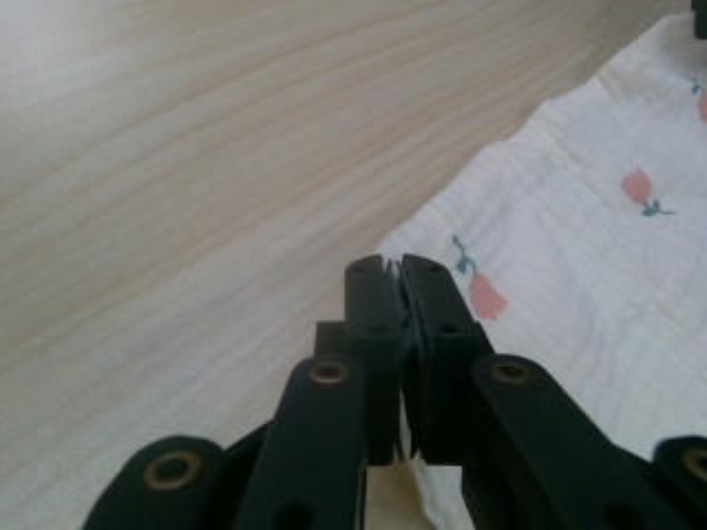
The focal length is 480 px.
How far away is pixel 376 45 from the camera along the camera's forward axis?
0.198 metres

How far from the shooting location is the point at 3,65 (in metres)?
0.137

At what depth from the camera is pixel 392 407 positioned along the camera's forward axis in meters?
0.077

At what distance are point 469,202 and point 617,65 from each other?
0.460ft

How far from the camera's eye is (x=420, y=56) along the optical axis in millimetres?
203

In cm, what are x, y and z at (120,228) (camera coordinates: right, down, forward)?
(-6.1, -1.0, 12.3)

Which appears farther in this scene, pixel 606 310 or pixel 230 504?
pixel 606 310

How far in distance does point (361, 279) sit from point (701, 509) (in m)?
0.062

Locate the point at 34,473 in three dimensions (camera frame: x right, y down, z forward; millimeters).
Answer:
(-63, 41, 92)

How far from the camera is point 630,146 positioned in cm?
21.0

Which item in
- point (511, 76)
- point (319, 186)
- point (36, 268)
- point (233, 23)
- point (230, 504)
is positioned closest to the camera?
point (230, 504)

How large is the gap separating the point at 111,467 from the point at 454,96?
0.570ft

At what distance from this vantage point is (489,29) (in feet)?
0.760

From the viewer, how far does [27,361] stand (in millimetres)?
102

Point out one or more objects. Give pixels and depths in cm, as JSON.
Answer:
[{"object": "cloth", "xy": [630, 274], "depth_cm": 17.3}]

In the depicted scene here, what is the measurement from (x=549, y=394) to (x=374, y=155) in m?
0.115

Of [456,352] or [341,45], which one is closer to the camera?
[456,352]

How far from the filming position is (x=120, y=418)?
102mm
